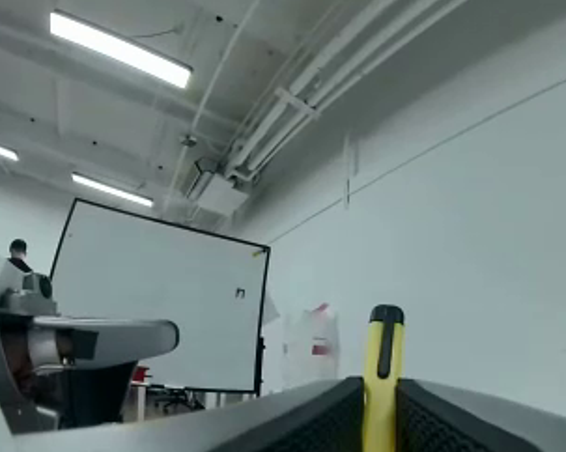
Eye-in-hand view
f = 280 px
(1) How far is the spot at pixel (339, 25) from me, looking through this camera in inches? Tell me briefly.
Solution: Around 81.0 inches.
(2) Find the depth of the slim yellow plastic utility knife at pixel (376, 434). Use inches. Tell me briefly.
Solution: About 3.5 inches from the camera.
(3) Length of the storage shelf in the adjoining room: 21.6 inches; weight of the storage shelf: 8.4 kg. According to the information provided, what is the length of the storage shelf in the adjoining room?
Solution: The length of the storage shelf is 21.6 inches.
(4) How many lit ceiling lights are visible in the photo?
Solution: There are three lit ceiling lights visible.
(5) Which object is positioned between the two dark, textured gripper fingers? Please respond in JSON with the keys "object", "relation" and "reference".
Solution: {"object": "slim yellow object with a black tip", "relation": "between", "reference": "dark textured gripper fingers"}
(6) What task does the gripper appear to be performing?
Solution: Holding a yellow and black object
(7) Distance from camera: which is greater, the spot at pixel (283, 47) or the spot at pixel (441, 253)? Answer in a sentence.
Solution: The spot at pixel (283, 47) sits farther back.
